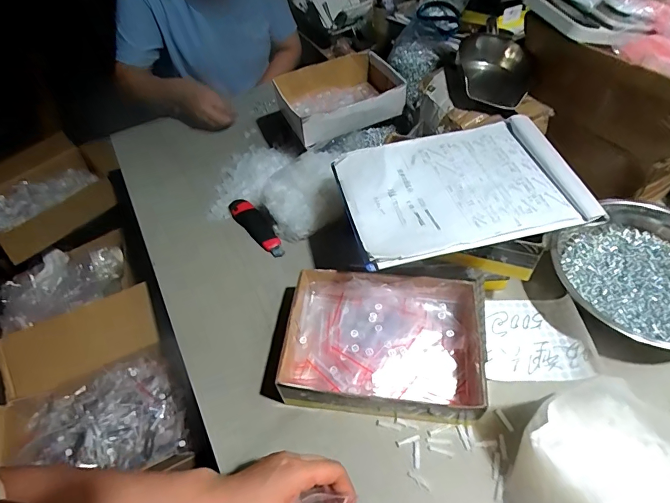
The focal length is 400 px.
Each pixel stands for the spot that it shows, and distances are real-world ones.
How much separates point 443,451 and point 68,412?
0.683 meters

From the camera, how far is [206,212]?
756 millimetres

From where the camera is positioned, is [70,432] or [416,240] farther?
[70,432]

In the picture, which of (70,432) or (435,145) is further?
(70,432)

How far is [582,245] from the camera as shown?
2.077ft

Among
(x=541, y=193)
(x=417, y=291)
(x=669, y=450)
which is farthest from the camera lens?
(x=417, y=291)

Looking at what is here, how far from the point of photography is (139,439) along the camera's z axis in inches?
27.10

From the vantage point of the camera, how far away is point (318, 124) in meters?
0.735

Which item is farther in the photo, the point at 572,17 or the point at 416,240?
the point at 572,17

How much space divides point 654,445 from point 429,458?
0.776 feet

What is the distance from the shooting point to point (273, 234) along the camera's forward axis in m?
0.723

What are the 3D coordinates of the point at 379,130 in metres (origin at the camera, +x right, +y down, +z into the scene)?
(0.091, -0.246, 0.814)

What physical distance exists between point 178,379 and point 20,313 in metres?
0.483

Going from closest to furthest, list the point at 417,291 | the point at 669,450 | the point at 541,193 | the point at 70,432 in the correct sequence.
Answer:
the point at 669,450 → the point at 541,193 → the point at 417,291 → the point at 70,432

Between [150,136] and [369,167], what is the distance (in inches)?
23.66

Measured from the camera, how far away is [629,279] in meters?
0.606

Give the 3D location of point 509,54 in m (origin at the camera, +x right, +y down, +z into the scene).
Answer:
(0.315, -0.356, 0.722)

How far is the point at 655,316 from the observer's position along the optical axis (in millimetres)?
565

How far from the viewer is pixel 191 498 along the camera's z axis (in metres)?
0.355

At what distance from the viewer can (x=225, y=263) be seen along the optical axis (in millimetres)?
755

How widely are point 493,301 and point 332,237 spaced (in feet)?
0.967

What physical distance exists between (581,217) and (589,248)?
16.5cm

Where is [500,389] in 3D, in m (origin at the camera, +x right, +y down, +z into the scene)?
(0.221, 0.183, 0.533)
